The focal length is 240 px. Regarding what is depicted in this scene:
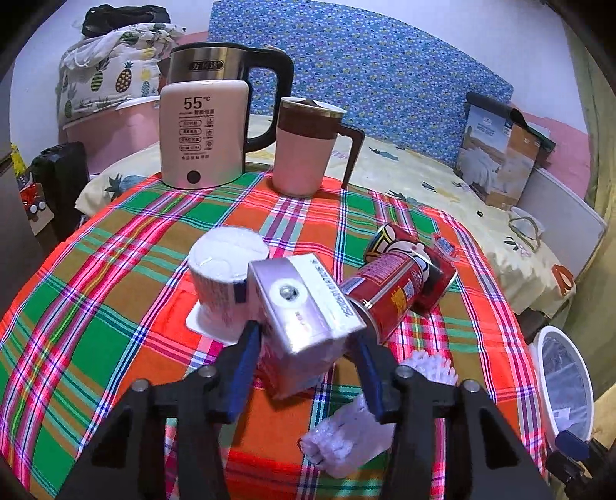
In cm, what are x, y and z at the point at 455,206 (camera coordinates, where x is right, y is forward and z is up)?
(53.0, 69.6, 20.6)

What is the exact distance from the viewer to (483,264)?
30.0cm

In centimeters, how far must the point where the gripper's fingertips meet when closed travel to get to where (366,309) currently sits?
3.7

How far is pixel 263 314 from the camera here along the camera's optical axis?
102mm

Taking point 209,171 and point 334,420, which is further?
point 209,171

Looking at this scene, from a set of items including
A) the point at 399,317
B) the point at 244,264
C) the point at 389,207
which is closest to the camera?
the point at 244,264

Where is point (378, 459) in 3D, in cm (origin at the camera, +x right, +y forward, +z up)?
(4.5, 10.4, -11.9)

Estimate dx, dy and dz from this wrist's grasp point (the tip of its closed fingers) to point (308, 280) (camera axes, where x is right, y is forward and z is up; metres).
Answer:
(0.002, -0.021, 0.028)

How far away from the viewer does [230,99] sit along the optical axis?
246mm

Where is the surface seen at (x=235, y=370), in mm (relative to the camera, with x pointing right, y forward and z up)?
(-25, 77, -38)

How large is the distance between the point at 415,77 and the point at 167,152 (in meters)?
1.380

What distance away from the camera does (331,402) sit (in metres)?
0.133

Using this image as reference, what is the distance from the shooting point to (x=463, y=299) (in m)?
0.226

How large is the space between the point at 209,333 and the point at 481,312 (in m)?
0.276

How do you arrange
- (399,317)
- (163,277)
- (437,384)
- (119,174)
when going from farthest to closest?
(119,174) → (163,277) → (399,317) → (437,384)

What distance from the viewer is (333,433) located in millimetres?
96

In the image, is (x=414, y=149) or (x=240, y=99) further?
(x=414, y=149)

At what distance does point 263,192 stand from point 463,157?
54.96 inches

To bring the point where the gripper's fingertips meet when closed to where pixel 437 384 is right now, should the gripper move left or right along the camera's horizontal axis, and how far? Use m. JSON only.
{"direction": "right", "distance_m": 0.048}

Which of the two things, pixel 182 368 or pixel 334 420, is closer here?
pixel 334 420

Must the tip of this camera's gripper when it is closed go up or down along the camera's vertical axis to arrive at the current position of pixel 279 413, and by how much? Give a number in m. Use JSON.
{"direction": "down", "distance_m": 0.054}

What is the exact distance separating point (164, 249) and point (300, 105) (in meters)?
0.224

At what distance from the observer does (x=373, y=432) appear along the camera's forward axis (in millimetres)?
92

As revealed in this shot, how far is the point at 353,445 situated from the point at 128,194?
382 millimetres

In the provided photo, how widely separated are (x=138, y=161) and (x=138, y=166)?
0.148 feet

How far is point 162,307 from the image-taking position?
6.20 inches

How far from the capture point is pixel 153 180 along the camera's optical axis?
30.8cm
